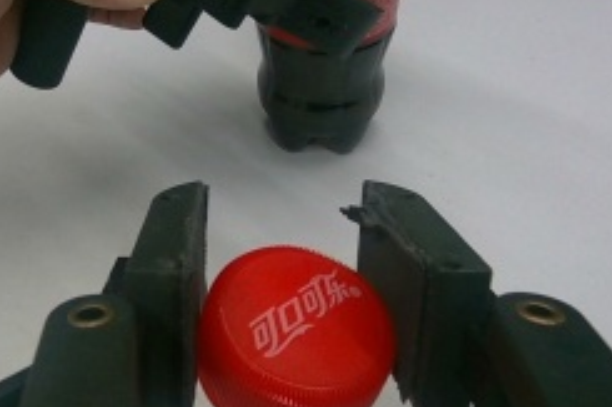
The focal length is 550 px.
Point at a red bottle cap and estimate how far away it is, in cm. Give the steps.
Location: (296, 345)
Edge pixels: (205, 305), (379, 392)
Size in pixels = sqrt((379 - 205)^2 + (392 - 305)^2) = 195 px
Real size ≈ 2.8 cm
Distance from the camera = focal length * real size / size in pixels = 550 * 2.8 / 195 = 7.9 cm
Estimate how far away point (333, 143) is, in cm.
26.7
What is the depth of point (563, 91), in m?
0.291
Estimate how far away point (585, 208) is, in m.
0.241
